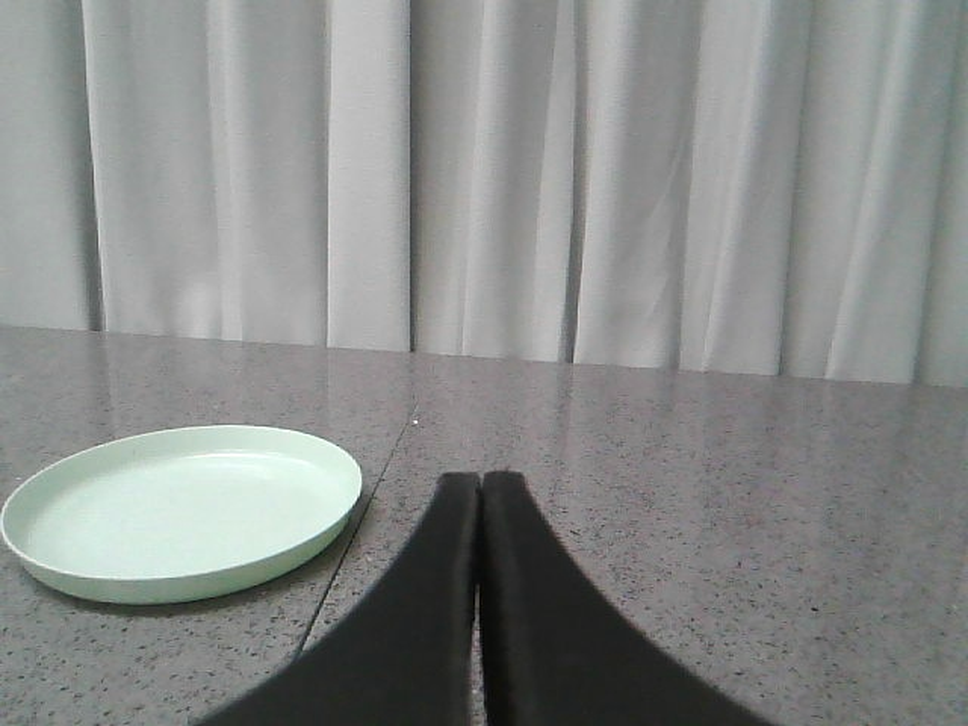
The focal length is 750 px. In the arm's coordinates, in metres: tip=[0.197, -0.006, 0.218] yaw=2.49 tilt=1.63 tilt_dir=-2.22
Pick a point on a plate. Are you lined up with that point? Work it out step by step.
Plate: at (183, 510)
Spot straight below the gripper: below the picture
Offset right in the picture: about -0.155 m
Offset up in the picture: about 0.281 m
Picture right, in the arm's axes = (cos(yaw), sin(yaw)) = (cos(2.49), sin(2.49)) = (-0.795, 0.606)
Picture up, in the arm's axes = (-sin(yaw), cos(yaw)) = (-0.606, -0.795)
Move = offset right * picture right + offset up * picture up = -0.155 * (-0.795, 0.606) + 0.281 * (-0.606, -0.795) = (-0.047, -0.317) m
New position = tip + move = (0.197, -0.006) + (-0.047, -0.317) = (0.150, -0.323) m
Distance to move = sqrt((-0.047)^2 + (-0.317)^2) = 0.320 m
Lined up (within 0.02 m)? 0.320 >= 0.02, so no
